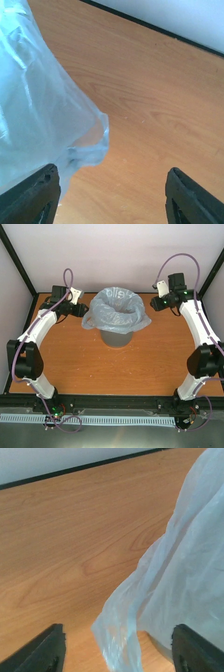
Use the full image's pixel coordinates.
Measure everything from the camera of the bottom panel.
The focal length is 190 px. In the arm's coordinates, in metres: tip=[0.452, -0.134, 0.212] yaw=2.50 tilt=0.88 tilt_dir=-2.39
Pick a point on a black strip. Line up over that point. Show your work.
Black strip: at (59, 472)
Going straight down, the gripper lands at: (91, 647)
Error right in the picture ~ -0.084 m
Error up in the picture ~ 0.336 m
Picture right, in the arm's axes = (cos(yaw), sin(yaw)) = (cos(2.50), sin(2.50)) = (-0.801, 0.598)
Picture up, in the arm's axes = (-sin(yaw), cos(yaw)) = (-0.598, -0.801)
Move = error right * picture right + error up * picture up = -0.084 * (-0.801, 0.598) + 0.336 * (-0.598, -0.801) = (-0.134, -0.319) m
New position = tip + move = (0.452, -0.134) + (-0.134, -0.319) = (0.318, -0.453) m
Distance to move = sqrt((-0.134)**2 + (-0.319)**2) = 0.346 m
Lined up to begin with (within 0.02 m)? 0.346 >= 0.02, so no
